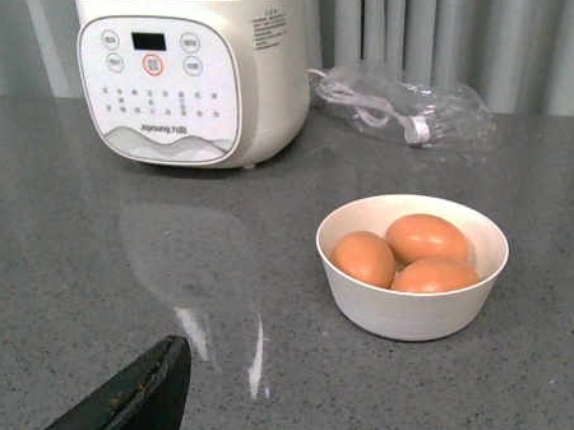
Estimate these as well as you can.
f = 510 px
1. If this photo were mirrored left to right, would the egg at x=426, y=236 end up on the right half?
No
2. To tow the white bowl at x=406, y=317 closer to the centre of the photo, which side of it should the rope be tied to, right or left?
Left
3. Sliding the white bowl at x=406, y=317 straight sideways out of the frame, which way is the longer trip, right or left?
Left
